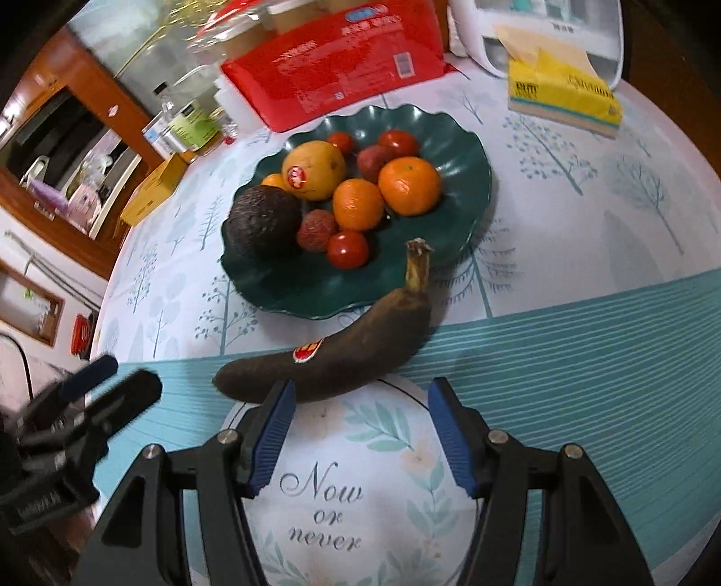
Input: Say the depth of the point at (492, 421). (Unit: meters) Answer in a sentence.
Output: The estimated depth of the point at (492, 421) from the camera is 0.131 m.
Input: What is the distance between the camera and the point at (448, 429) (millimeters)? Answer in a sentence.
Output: From the viewpoint of this photo, the point at (448, 429) is 93 mm away.
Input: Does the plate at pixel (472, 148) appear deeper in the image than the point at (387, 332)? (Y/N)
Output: Y.
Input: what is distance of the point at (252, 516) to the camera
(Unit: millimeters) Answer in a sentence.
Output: The camera sees the point at (252, 516) at a depth of 150 mm.
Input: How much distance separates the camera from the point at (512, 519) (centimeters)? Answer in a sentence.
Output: In this image, the depth of the point at (512, 519) is roughly 4.4 cm.
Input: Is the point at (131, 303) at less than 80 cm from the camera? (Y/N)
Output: Y.
